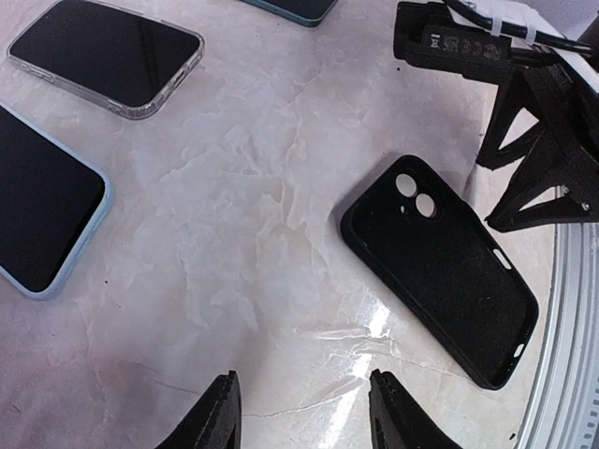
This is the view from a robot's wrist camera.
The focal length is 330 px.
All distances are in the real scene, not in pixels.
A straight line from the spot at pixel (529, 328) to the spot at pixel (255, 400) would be 18.9 cm long.
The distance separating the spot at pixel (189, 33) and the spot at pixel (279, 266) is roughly 16.4 cm.
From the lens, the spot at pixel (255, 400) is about 14.2 cm away.
